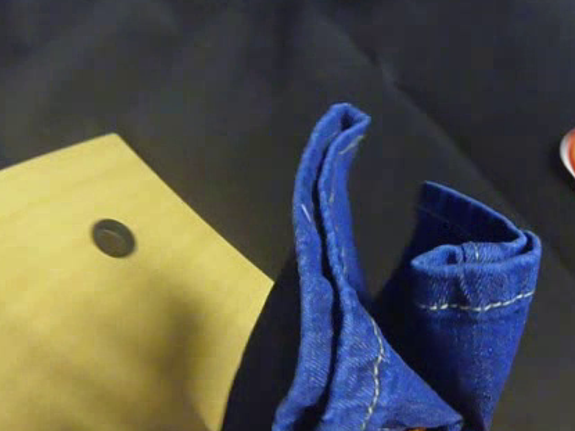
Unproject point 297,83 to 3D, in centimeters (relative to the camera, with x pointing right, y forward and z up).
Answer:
(0.3, 45.8, 15.7)

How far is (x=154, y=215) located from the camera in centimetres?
58.0

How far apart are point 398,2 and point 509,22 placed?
10.8cm

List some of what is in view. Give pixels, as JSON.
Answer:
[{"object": "jeans", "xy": [394, 334]}, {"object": "wooden table", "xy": [20, 361]}]

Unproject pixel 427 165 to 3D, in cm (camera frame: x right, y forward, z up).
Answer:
(14.0, 43.3, 5.9)

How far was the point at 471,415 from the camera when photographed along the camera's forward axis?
0.108 m

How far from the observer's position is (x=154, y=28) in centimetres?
49.8

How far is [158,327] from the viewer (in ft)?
1.484

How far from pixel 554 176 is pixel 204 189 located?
1.376 feet

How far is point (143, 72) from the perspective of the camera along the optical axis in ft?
1.740

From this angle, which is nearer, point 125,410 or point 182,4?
point 125,410

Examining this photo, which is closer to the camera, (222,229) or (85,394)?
(85,394)

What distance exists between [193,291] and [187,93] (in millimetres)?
265

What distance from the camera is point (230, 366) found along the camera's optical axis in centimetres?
47.0

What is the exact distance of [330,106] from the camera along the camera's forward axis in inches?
17.80

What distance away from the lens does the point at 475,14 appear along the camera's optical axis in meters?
0.348

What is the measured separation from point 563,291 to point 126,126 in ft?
1.984

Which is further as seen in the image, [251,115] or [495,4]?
[251,115]
